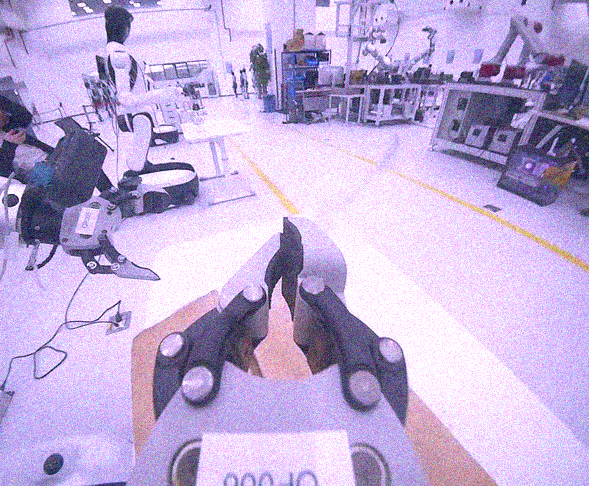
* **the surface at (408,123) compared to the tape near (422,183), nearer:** The tape near (422,183)
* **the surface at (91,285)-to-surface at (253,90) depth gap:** 4.73 meters
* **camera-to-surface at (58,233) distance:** 0.25 meters
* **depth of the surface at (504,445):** 0.26 meters
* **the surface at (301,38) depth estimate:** 4.94 meters
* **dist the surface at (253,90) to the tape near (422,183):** 5.69 meters
